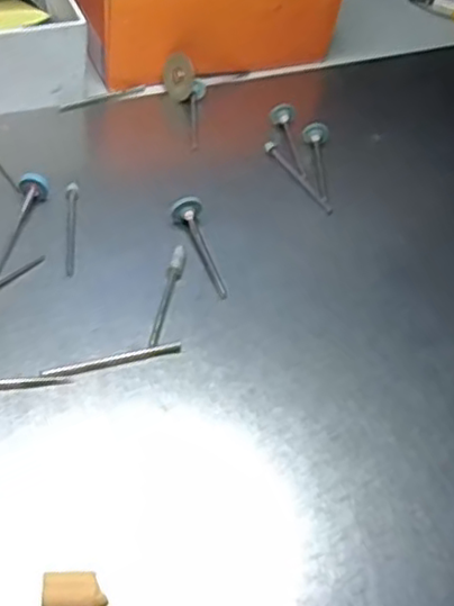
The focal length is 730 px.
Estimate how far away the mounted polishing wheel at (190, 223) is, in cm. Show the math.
Endpoints: (190, 196), (220, 298)
Physical span ~ 3.7 cm
Apparent span = sqrt((220 - 190)**2 + (298 - 196)**2) = 106 px
Depth = focal length * physical span / apparent span = 730 * 3.7 / 106 = 25.5 cm
